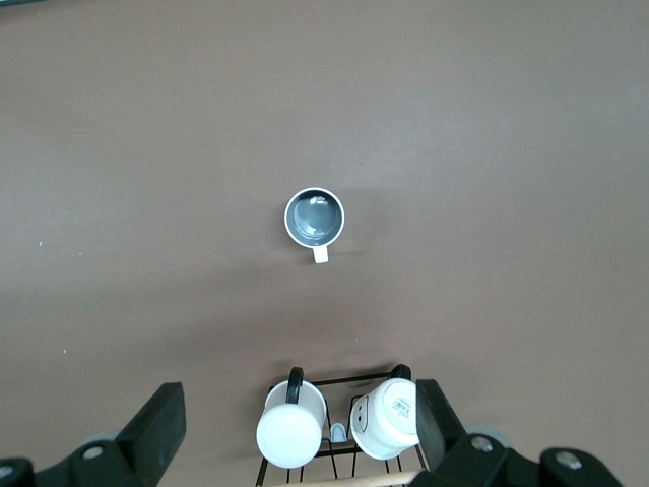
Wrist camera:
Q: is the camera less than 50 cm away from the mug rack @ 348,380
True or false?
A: false
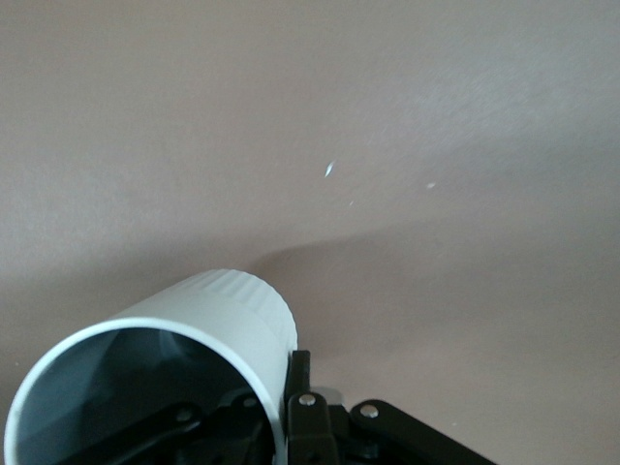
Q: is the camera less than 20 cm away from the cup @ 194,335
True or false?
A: true
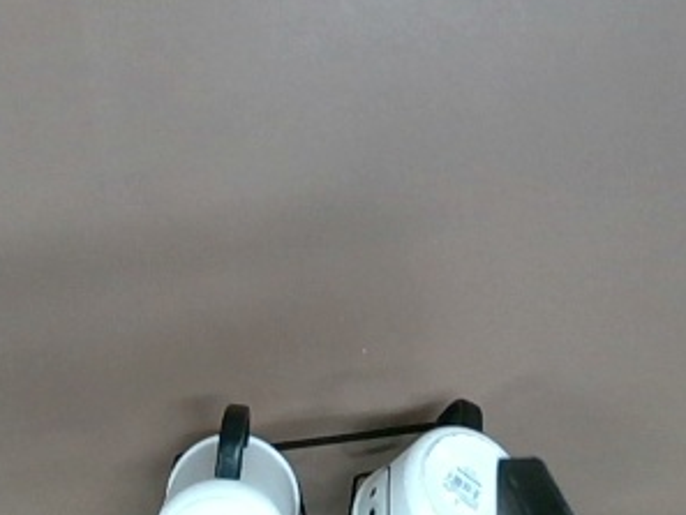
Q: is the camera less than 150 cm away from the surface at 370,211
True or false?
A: true
